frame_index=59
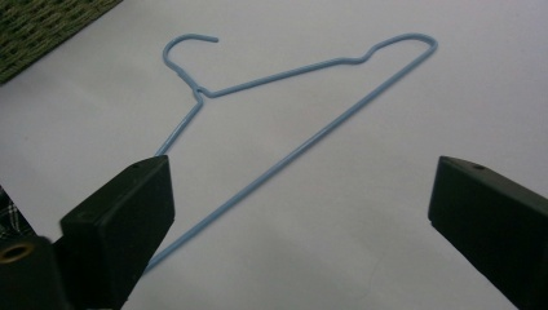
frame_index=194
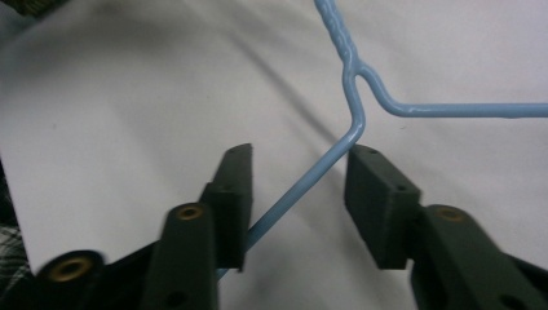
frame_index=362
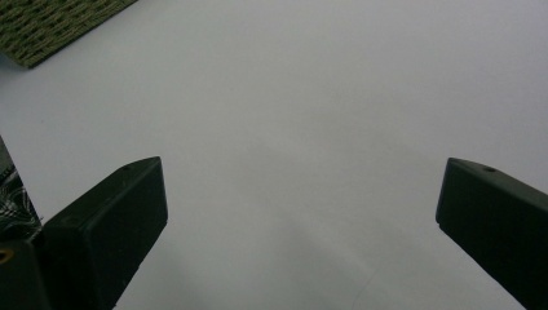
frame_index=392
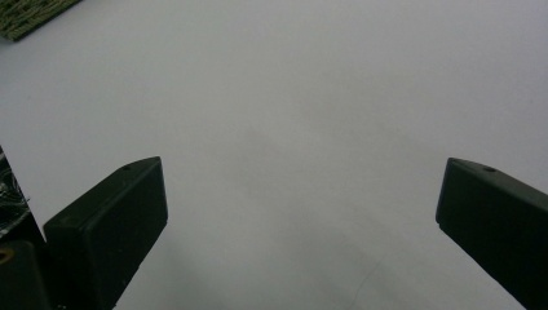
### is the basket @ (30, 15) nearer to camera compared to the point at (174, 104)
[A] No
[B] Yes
A

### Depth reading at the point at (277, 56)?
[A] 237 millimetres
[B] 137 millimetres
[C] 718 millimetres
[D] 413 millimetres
A

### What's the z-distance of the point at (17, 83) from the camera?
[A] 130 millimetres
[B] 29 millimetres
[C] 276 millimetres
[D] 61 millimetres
C

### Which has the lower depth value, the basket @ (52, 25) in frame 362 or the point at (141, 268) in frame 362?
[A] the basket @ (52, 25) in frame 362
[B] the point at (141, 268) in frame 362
B

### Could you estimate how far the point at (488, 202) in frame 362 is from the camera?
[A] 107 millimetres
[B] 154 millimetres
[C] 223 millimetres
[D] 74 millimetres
D

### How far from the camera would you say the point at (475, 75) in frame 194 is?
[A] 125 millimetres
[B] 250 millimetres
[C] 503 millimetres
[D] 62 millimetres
A

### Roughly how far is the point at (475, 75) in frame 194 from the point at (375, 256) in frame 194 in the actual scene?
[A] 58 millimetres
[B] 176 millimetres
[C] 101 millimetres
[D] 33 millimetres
C

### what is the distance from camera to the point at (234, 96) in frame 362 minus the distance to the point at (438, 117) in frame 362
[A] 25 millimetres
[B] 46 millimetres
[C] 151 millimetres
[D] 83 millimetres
B

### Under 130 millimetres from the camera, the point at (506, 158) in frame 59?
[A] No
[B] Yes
A

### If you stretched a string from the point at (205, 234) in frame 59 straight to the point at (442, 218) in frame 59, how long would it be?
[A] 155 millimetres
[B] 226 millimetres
A

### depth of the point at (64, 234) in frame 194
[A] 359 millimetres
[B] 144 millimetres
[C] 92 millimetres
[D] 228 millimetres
B

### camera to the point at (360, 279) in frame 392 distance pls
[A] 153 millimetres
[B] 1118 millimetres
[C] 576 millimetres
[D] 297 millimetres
A

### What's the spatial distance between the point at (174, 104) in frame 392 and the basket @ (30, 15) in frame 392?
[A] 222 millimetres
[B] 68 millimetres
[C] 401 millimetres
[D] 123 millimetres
A

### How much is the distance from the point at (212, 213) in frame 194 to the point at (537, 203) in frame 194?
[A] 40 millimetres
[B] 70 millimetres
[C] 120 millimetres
C

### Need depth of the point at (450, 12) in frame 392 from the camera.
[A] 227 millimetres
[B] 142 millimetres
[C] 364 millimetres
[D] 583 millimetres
A

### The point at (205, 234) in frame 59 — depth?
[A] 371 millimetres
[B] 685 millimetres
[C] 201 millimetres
C

